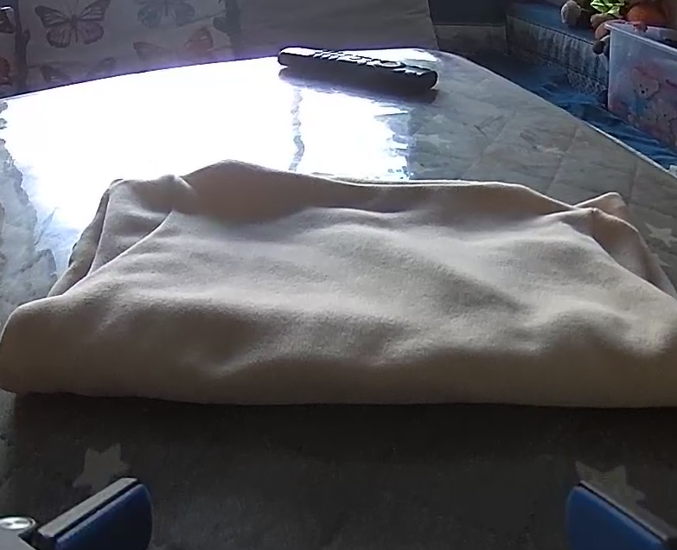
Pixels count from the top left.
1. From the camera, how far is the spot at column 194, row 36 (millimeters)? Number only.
1721
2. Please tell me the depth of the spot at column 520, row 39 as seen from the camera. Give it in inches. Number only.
78.3
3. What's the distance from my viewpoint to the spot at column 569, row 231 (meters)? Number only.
0.289
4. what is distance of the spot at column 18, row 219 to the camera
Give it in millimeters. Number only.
353
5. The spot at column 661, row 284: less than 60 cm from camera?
yep
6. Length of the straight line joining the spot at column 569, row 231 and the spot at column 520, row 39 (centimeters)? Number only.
193.0
